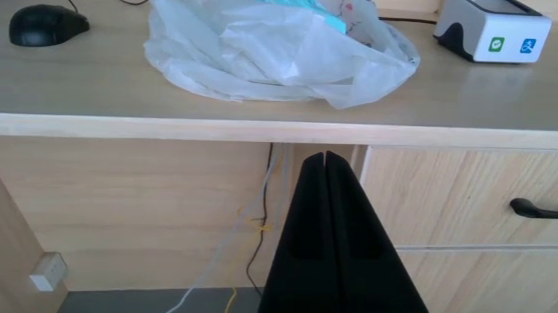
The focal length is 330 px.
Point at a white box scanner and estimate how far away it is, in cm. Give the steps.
Location: (492, 29)
Edges: (442, 11), (543, 47)
Apparent span = √((543 − 442)² + (47 − 11)²) = 107 px
Actual span ≈ 13.5 cm
Distance from the camera = focal length × actual span ÷ apparent span = 330 × 13.5 ÷ 107 = 41.6 cm
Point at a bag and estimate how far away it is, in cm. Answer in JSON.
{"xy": [239, 49], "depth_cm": 20.9}
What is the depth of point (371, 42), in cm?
30.8
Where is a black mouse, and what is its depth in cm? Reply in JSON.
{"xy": [44, 24], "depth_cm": 36.4}
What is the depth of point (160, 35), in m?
0.313
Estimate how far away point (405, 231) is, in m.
0.363
